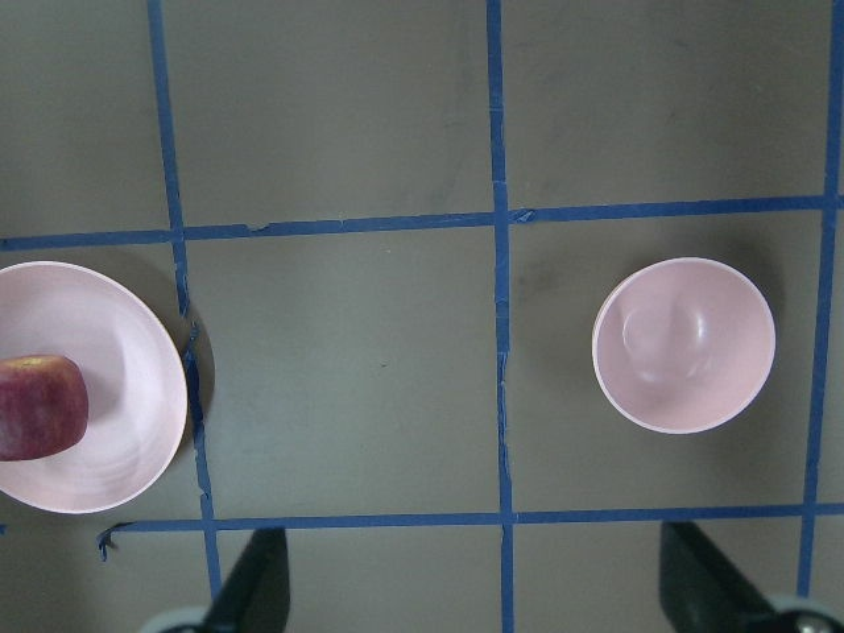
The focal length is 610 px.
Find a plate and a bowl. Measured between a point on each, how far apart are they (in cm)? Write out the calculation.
Plate: at (112, 449), depth: about 48.0 cm
Bowl: at (683, 346), depth: about 44.8 cm
Offset across the image: about 44.2 cm
Depth offset = 48.0 - 44.8 = 3.2 cm
Straight-line distance = sqrt(offset across the image^2 + depth offset^2) = sqrt(44.2^2 + 3.2^2) = 44.3 cm
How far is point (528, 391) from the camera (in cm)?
46.5
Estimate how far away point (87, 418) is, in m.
0.451
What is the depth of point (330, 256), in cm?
45.2
